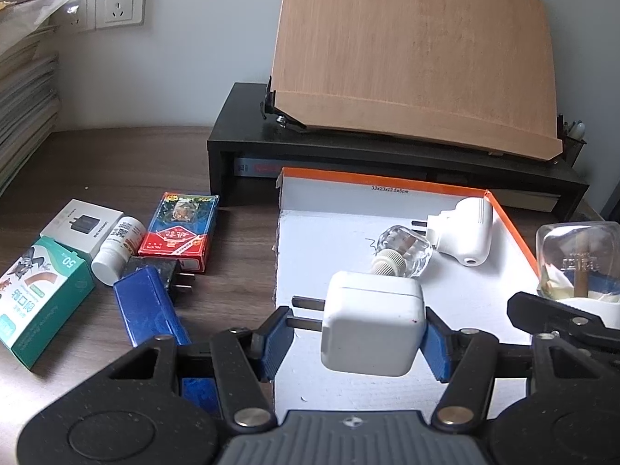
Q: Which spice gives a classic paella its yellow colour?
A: Saffron
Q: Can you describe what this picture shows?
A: My black gripper is holding a white plug adapter above a shallow white box with an orange rim, on a wooden desk with small boxes, a white bottle and a black riser.
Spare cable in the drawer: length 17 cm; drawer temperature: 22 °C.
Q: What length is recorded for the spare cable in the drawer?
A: 17 cm
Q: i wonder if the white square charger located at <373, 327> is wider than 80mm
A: No.
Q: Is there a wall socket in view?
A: Yes, there's one at the top left.
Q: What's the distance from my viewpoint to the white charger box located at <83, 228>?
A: Approximately 239mm.
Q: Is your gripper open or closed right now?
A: It's closed around a white plug adapter.
